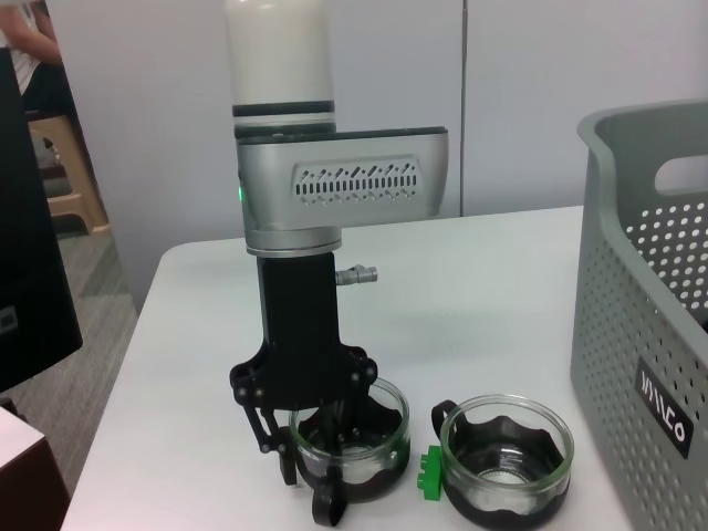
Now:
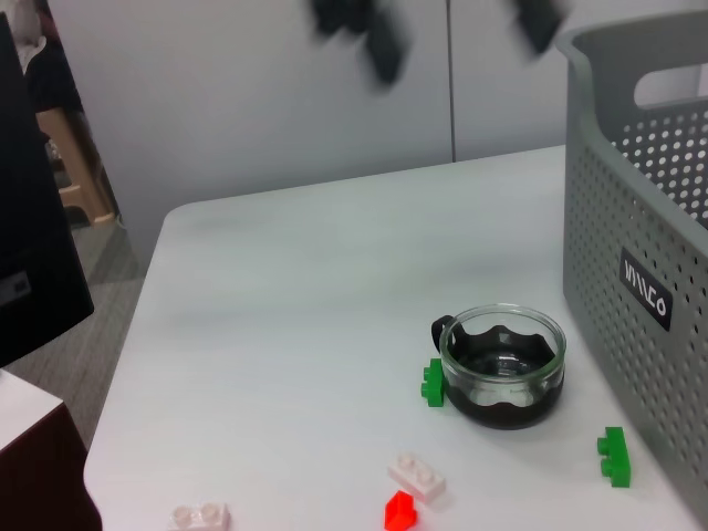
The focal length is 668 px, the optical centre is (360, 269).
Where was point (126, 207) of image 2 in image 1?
[122, 242]
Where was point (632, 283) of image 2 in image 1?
[648, 397]
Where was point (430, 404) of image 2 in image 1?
[426, 496]
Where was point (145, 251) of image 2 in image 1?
[139, 287]
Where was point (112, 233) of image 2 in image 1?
[109, 245]
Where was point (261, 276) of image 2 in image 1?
[256, 331]
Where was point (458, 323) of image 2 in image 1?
[461, 413]
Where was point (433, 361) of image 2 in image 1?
[431, 448]
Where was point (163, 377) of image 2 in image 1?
[146, 443]
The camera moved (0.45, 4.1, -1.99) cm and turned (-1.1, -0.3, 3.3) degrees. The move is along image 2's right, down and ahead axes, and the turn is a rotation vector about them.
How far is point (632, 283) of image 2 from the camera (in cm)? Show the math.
Match in image 1: (648, 397)
Lens distortion: small
Without the rotation = (648, 397) rotated by (1.1, 0.3, -3.3) degrees = (658, 367)
Shift in y = 367 - 283 = 84 px
Pixels from centre = 367 - 269 = 98 px
Depth = (focal length · move down - pixels from centre · move ahead) / shift = (668 · 4.1 - 98 · (-1.99)) / 84 = (2738.8 - (-195.02)) / 84 = 2933.82 / 84 = 34.9 cm
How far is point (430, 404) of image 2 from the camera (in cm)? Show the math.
Match in image 1: (426, 496)
Lens distortion: small
Without the rotation = (426, 496) rotated by (1.1, 0.3, -3.3) degrees = (442, 478)
Shift in y = 478 - 404 = 74 px
Pixels from centre = 478 - 269 = 209 px
Depth = (focal length · move down - pixels from centre · move ahead) / shift = (668 · 4.1 - 209 · (-1.99)) / 74 = (2738.8 - (-415.91)) / 74 = 3154.71 / 74 = 42.6 cm
